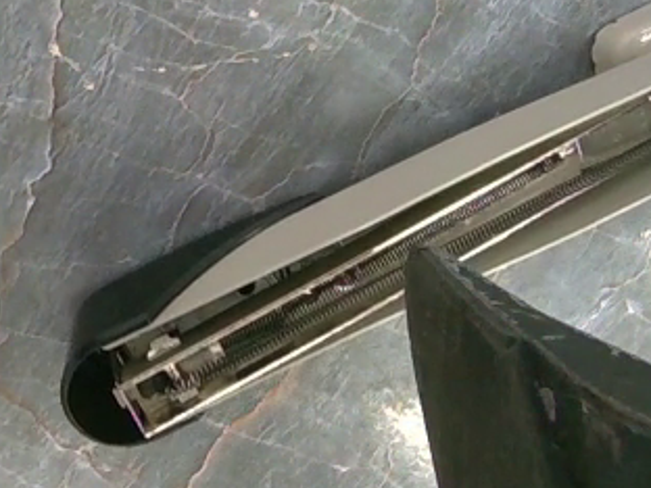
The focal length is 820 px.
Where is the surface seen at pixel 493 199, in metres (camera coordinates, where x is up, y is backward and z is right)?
(0.010, -0.175, 0.034)

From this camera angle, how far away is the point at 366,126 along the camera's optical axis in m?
0.18

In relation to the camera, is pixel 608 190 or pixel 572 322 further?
pixel 572 322

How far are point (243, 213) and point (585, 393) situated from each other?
0.11 metres

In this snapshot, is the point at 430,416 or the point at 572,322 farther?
the point at 572,322

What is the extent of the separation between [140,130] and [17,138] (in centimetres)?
2.5

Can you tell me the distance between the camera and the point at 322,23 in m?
0.17

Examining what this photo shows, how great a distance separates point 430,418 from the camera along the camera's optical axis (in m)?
0.14

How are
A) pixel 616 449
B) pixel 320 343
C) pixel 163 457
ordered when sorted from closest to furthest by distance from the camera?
pixel 616 449 → pixel 320 343 → pixel 163 457

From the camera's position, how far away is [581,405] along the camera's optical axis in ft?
0.28

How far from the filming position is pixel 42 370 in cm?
18.1

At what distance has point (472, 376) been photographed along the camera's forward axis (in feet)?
0.39

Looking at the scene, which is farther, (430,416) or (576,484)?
(430,416)

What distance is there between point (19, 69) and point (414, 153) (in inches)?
3.50

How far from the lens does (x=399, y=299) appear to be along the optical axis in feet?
0.56

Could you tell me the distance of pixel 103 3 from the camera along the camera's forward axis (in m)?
0.15

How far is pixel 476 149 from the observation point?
0.581ft

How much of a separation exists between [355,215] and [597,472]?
0.304 ft

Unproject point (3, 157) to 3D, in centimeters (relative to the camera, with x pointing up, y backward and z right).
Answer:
(1.8, -16.0, -6.6)

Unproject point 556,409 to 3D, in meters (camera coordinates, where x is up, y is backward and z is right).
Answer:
(-0.017, -0.091, 0.024)

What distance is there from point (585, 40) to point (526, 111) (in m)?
0.03

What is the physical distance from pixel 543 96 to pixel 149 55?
0.09m

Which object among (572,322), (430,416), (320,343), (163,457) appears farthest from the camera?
(572,322)
